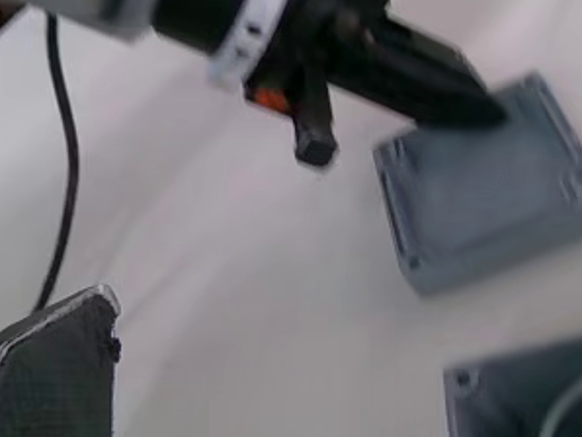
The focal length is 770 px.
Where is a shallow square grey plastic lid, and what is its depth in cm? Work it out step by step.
Location: (481, 201)
Endpoints: (393, 232), (580, 144)
Apparent span = √((580 - 393)² + (232 - 144)²) = 207 px
Actual span ≈ 7.2 cm
Depth = focal length × actual span / apparent span = 770 × 7.2 / 207 = 26.8 cm
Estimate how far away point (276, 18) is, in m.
0.255
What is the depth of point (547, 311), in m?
0.238
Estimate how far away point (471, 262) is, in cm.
25.7
